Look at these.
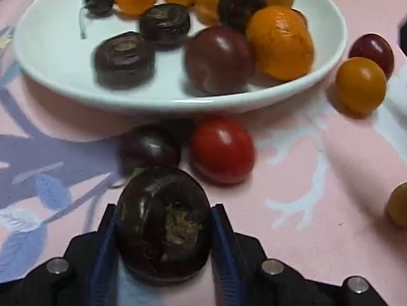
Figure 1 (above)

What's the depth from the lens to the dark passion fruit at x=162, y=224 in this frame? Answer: Around 102 mm.
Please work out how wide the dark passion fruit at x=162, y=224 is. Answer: That'd be about 35 mm.
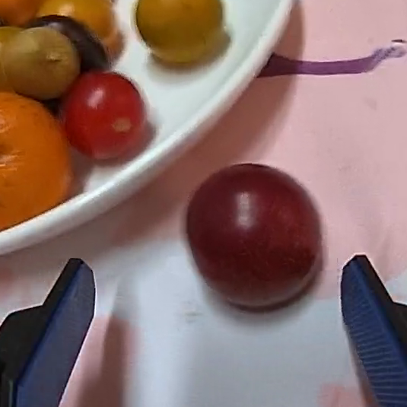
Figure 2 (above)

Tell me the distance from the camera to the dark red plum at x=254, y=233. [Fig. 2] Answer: Close to 109 mm.
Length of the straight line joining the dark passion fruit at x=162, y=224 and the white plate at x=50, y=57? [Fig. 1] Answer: I'd say 150 mm.
